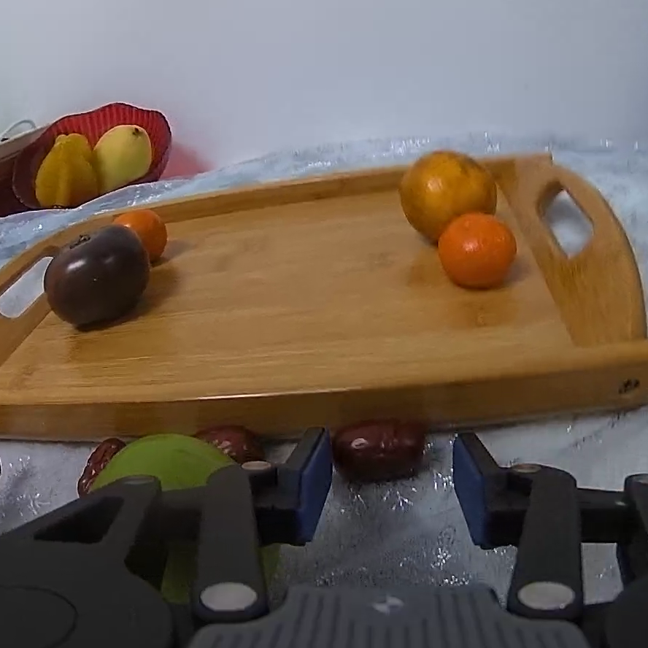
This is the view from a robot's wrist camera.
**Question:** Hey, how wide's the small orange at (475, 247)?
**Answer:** 1.4 inches.

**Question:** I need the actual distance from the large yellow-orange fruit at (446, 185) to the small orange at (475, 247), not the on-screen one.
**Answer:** 1.9 inches.

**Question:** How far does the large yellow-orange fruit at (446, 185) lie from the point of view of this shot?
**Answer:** 10.7 inches.

